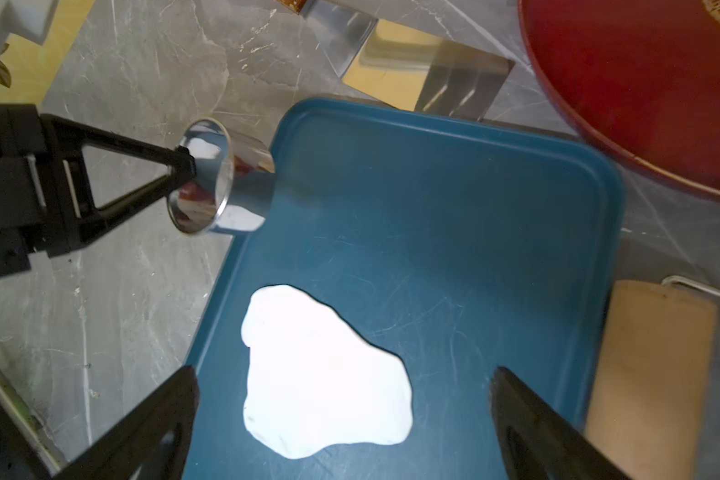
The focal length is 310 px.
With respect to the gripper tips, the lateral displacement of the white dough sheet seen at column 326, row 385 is 9 millimetres left.
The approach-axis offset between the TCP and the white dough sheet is 88 millimetres.
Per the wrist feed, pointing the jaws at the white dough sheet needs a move down.
